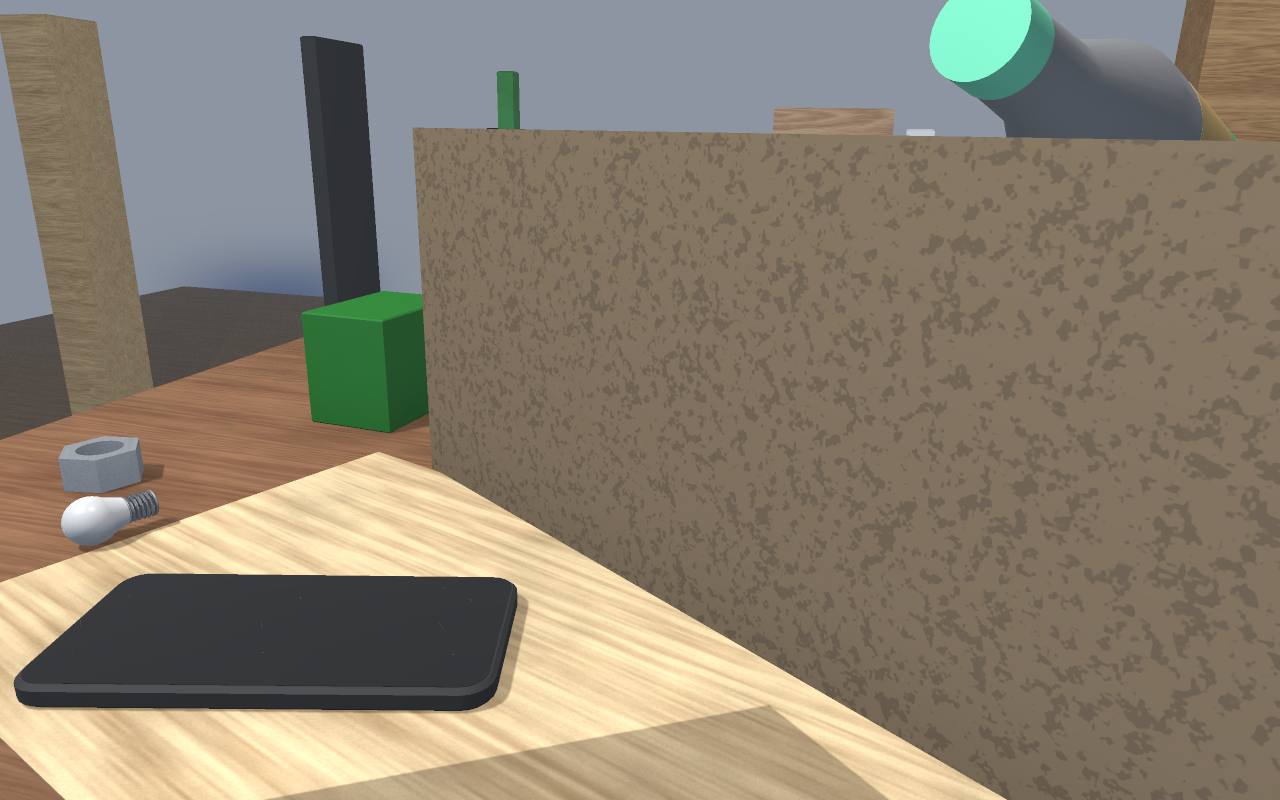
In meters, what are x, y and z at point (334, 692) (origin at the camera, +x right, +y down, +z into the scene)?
(-0.092, 0.088, 0.257)

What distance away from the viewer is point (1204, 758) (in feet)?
0.625

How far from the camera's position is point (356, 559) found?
0.351 meters

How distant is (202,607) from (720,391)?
7.67 inches

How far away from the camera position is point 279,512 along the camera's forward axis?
0.392 metres

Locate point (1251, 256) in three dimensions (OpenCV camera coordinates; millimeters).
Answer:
(119, -28, 167)

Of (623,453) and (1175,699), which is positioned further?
(623,453)

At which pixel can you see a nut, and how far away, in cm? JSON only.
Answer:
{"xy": [103, 467], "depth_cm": 40.8}

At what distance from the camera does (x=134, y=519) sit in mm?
369

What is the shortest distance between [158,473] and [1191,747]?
443 mm

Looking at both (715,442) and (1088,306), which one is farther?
(715,442)

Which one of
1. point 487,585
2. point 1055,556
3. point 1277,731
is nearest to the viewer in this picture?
point 1277,731

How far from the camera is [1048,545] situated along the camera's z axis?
208 mm

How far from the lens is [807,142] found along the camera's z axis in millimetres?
238

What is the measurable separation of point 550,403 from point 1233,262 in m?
0.244

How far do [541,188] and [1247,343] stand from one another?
0.238 metres

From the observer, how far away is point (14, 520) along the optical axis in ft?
1.249

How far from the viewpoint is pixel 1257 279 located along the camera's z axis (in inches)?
6.57

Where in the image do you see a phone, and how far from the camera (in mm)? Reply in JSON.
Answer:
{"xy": [281, 644], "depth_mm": 278}
